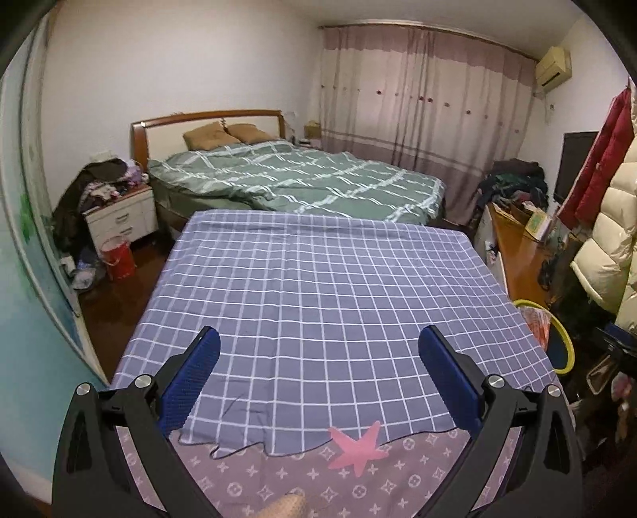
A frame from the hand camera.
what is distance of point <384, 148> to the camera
2.87 m

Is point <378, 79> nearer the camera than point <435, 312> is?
no

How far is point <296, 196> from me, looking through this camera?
1.16 m

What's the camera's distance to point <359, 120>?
2.87 m

